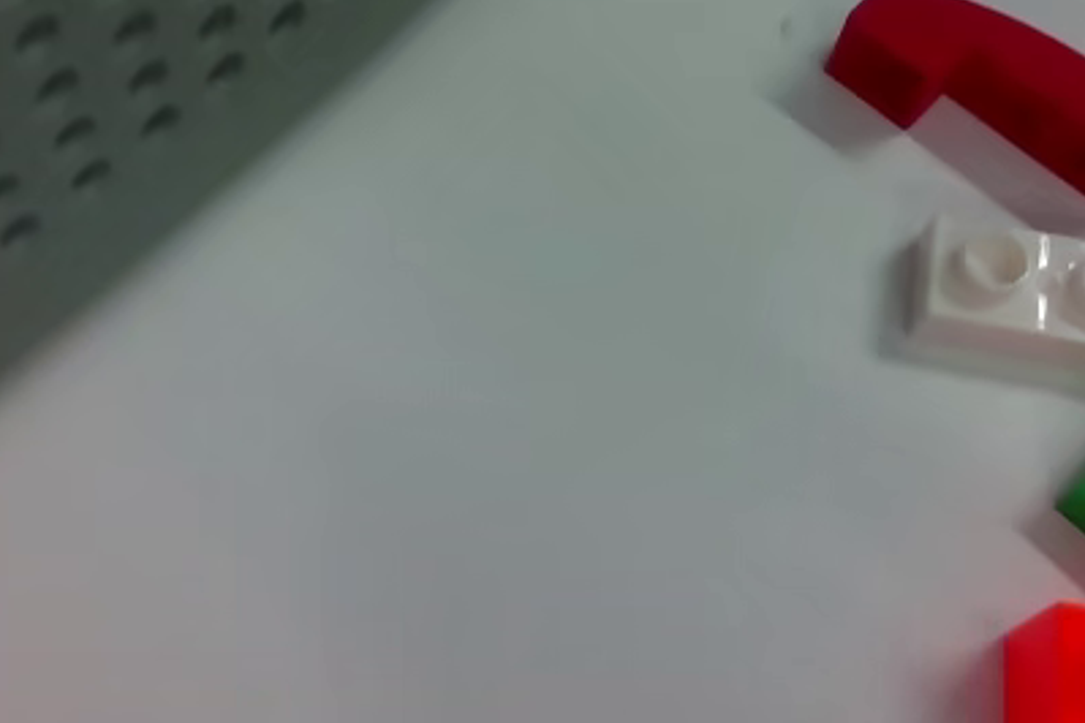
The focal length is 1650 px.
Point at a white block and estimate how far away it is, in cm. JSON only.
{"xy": [1004, 292], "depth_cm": 22.3}
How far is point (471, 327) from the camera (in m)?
0.229
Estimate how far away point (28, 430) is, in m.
0.218
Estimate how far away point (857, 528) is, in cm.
21.9
